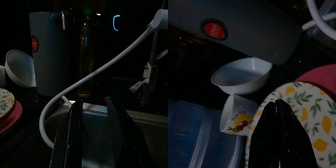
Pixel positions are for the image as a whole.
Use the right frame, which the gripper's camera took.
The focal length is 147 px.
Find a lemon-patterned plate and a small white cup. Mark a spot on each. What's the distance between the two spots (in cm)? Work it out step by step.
Lemon-patterned plate: pixel (318, 123), depth ≈ 17.2 cm
Small white cup: pixel (237, 117), depth ≈ 29.5 cm
Gap across the image ≈ 12.2 cm
Depth gap = 29.5 − 17.2 = 12.3 cm
Distance = √(gap across the image² + depth gap²) = √(12.2² + 12.3²) = 17.3 cm
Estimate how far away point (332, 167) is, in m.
0.141
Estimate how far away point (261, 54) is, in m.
0.307
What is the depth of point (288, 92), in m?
0.232
